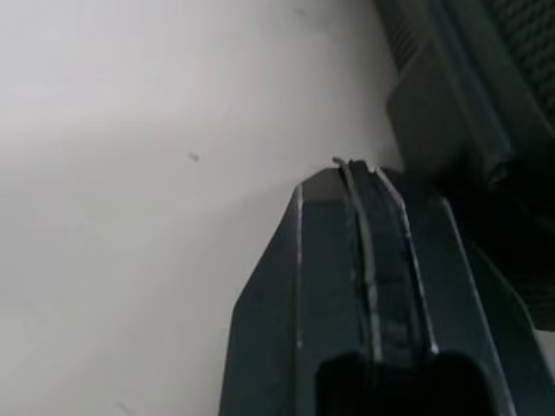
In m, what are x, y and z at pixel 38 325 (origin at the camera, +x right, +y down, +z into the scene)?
(-0.039, 0.019, 0.094)

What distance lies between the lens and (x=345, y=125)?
0.368 feet

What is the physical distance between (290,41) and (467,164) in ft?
0.211

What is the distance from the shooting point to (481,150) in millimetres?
68

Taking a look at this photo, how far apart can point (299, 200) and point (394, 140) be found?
0.046 meters

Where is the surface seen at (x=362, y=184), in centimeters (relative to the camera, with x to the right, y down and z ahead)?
(1.1, -0.3, 7.3)

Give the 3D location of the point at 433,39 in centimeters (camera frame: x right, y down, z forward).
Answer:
(2.3, -2.5, 7.9)

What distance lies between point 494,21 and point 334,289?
4.0cm

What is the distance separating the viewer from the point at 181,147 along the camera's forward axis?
110 millimetres

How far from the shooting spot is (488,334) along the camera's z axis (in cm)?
5.6

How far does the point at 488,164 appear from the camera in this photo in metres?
0.067

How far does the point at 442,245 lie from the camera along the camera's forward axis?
0.063 metres

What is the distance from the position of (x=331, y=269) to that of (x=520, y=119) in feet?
0.095

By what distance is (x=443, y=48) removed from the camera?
0.249ft

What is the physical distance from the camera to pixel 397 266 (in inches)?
2.44

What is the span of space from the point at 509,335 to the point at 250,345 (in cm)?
2.8

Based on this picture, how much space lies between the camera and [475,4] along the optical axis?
7.2 cm
